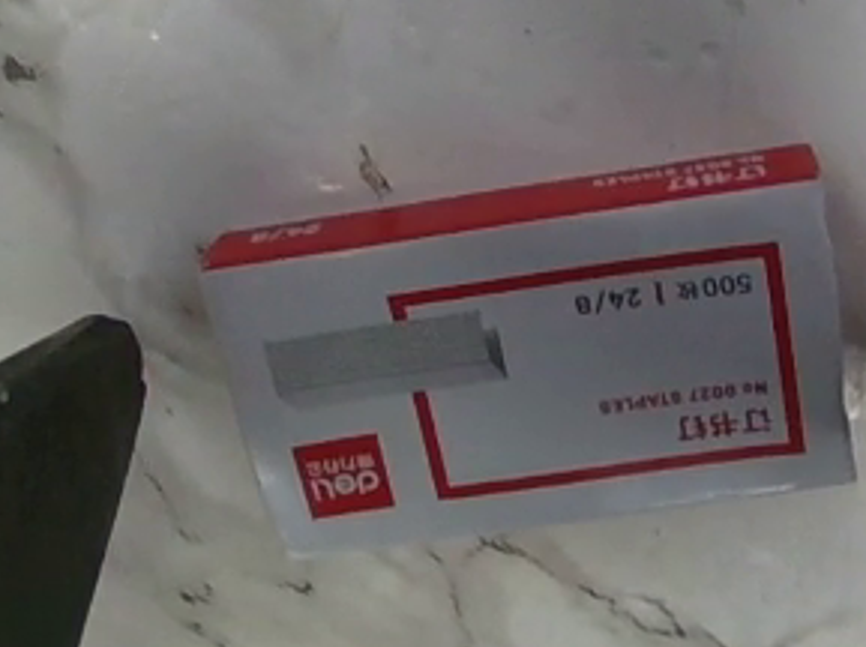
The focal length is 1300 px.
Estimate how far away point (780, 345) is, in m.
0.14
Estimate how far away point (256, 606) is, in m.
0.17
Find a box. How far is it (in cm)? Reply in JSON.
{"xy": [537, 351], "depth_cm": 14.4}
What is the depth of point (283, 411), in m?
0.15
